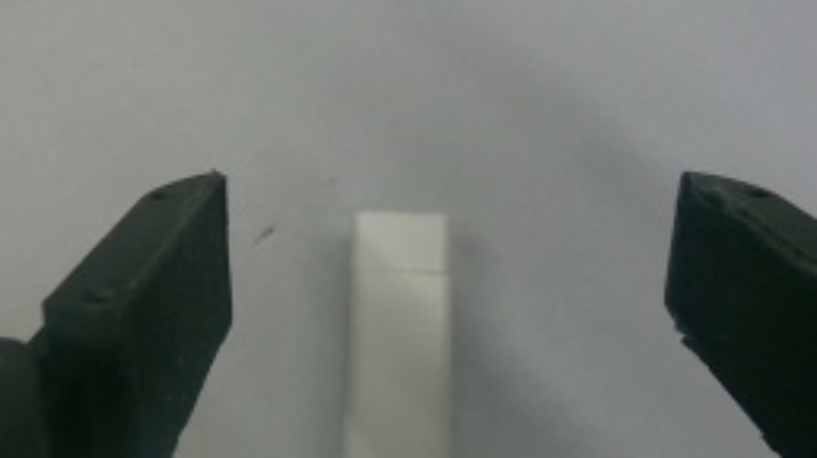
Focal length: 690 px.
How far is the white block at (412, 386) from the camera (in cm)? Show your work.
Actual size ≈ 1.7 cm
Opposite edges: (351, 386), (449, 386)
Apparent size = 449 - 351 = 98 px
Distance = focal length × actual size / apparent size = 690 × 1.7 / 98 = 12.0 cm
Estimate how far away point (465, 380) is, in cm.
14.2
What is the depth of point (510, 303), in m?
0.15
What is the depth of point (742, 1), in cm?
16.6
